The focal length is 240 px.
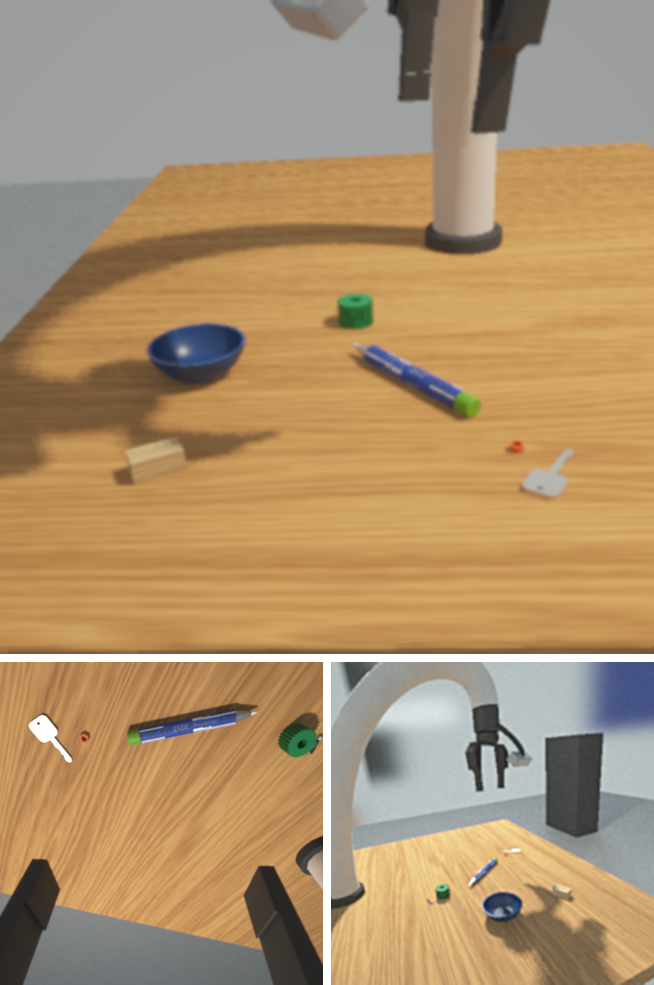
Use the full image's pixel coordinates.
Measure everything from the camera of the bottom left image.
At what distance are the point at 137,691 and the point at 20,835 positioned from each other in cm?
27.0

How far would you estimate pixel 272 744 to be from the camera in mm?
306

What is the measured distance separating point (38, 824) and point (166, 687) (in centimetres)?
25.7

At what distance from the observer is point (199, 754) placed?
0.998ft

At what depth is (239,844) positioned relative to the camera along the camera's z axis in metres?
0.414

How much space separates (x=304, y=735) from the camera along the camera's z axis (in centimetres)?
27.8

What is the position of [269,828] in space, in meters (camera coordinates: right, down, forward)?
(0.177, 0.008, 0.397)

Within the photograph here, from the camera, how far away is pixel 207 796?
345 millimetres

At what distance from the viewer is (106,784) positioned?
0.317 meters

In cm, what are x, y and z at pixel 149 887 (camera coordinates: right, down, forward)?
(-2.5, 12.7, 46.7)

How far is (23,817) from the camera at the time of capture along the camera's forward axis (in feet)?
1.104

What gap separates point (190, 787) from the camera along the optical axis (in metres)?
0.333

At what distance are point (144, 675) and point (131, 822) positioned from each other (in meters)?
0.194

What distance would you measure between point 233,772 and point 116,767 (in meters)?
0.157

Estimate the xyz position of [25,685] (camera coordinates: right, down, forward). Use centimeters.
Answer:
(-14.0, -14.2, 23.7)

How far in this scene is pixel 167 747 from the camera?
0.294 metres
